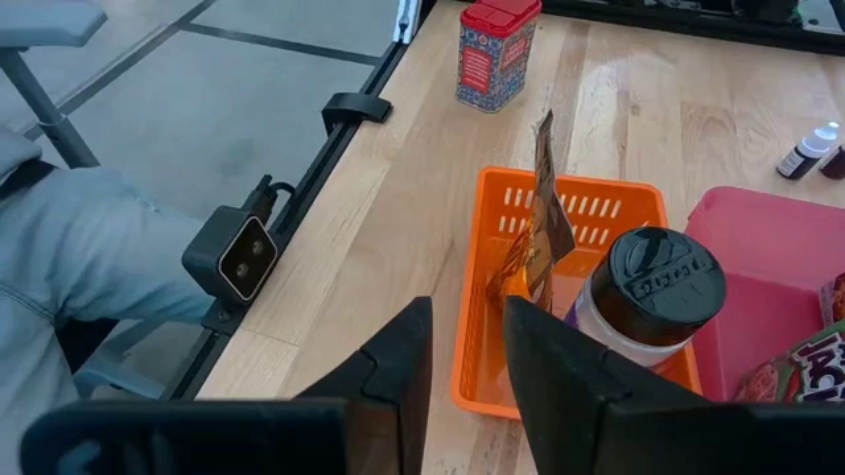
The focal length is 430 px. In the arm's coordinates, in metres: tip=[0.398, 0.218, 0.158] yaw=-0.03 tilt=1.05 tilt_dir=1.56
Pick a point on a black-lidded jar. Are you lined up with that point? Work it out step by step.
Black-lidded jar: pixel (647, 290)
Where the gripper would land if it went straight down: (457, 455)
Error right in the image ≈ 0.067 m
Error up in the image ≈ 0.028 m
Image right, in the arm's axes = (cos(yaw), sin(yaw)) = (cos(-0.03), sin(-0.03)) = (1.000, -0.030)
Image up, in the arm's axes = (-sin(yaw), cos(yaw)) = (0.030, 1.000)
Move = error right × image right + error up × image up = 0.067 × (1.000, -0.030) + 0.028 × (0.030, 1.000) = (0.068, 0.026) m
Goal = tip + move = (0.398, 0.218) + (0.068, 0.026) = (0.466, 0.244) m
Distance to move = √(0.068² + 0.026²) = 0.073 m
Lined up (within 0.02 m)? 0.073 ≥ 0.02, so no
